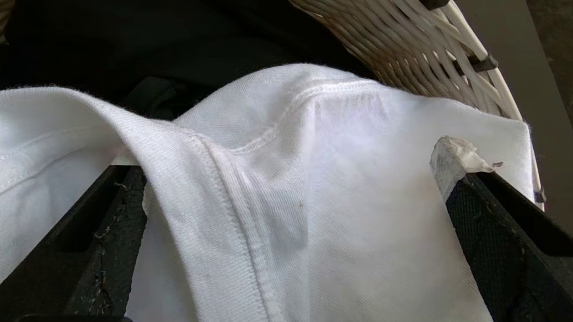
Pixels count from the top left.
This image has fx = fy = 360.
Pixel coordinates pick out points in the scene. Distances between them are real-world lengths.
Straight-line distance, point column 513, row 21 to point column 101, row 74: 34 centimeters.
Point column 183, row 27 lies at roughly 17 centimeters from the camera.
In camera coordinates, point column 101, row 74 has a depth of 16 centimeters.
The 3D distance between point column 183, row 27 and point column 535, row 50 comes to 31 centimeters.
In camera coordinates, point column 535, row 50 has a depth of 32 centimeters.
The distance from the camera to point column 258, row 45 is 19 centimeters.
